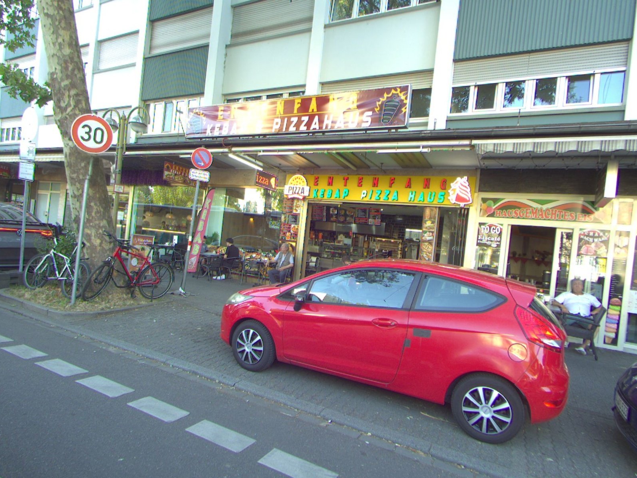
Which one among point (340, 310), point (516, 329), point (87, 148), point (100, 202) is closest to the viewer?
point (516, 329)

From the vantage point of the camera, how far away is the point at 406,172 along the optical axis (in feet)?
32.2

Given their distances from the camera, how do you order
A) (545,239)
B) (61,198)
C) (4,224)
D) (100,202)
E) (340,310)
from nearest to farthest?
(340,310) → (100,202) → (4,224) → (545,239) → (61,198)

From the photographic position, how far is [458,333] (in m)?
3.64

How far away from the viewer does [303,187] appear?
1096 cm

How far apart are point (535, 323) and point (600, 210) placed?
233 inches

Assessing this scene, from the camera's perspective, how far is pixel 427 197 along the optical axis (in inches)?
373

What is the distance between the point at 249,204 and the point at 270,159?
1.97m

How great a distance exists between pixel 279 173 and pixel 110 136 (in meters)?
5.72

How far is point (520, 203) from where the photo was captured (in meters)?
8.68

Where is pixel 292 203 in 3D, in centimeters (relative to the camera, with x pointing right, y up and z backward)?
(-76, 98, -1124)

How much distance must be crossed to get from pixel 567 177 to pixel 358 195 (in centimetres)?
447

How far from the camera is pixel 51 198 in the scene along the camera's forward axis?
17.2 m

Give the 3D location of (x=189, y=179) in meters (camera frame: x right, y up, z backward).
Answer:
(-3.97, 1.75, -11.90)

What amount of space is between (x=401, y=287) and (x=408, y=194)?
231 inches

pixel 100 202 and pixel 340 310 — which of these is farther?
pixel 100 202

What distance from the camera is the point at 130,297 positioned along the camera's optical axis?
7.03m

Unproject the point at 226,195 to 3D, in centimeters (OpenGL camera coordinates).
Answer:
(-307, 140, -1293)

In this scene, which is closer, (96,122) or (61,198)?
(96,122)

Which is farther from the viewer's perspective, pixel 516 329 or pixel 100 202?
pixel 100 202

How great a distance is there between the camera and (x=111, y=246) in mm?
6911

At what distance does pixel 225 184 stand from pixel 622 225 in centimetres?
999

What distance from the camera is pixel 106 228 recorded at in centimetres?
675
